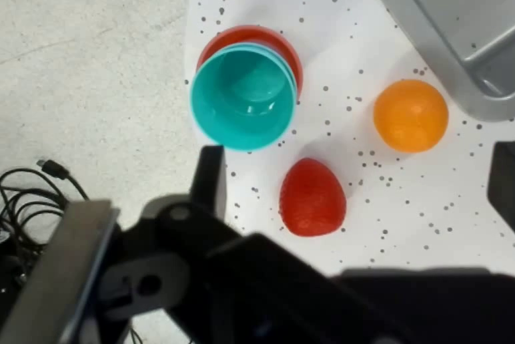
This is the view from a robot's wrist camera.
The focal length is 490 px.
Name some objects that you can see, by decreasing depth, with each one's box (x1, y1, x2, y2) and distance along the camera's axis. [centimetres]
1. teal cup: [190, 43, 297, 151], 29.2 cm
2. red plastic strawberry: [280, 158, 346, 236], 29.0 cm
3. red cup: [196, 25, 303, 98], 27.0 cm
4. orange fruit: [374, 79, 448, 153], 26.7 cm

